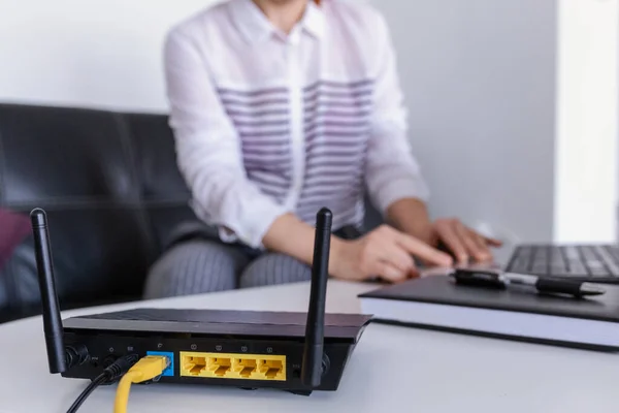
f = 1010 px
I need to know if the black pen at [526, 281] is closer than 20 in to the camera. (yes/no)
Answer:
no
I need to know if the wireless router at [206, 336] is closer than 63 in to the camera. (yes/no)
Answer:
yes
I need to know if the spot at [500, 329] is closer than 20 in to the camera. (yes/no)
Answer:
no
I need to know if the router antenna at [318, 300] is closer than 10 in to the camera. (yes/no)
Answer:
no
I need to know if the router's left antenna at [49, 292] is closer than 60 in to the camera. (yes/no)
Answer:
yes
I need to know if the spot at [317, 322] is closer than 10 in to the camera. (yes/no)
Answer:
no
